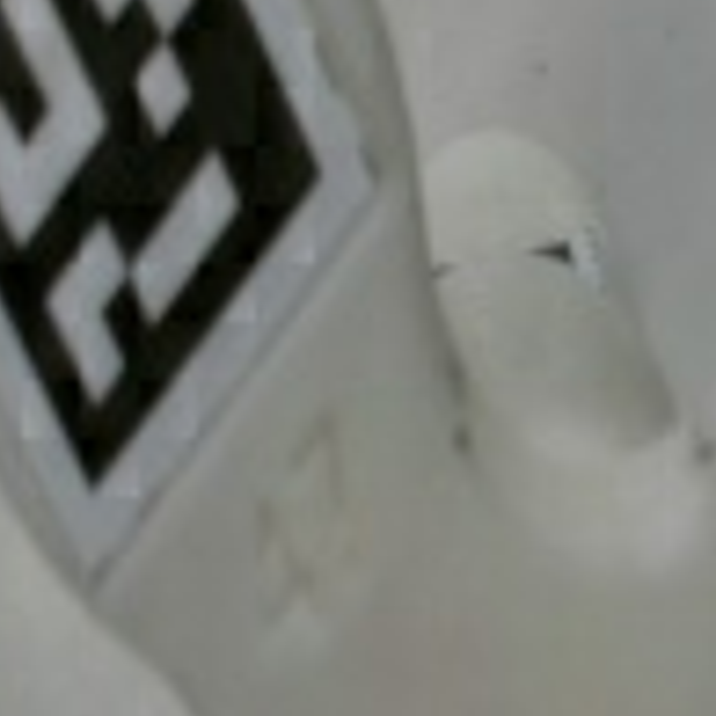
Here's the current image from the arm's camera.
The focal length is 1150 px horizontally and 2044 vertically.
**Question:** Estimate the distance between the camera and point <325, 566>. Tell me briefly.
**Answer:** 7.6 centimetres.

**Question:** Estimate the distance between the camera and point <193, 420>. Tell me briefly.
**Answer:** 7.2 centimetres.

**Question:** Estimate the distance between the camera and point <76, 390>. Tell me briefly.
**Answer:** 7.2 centimetres.

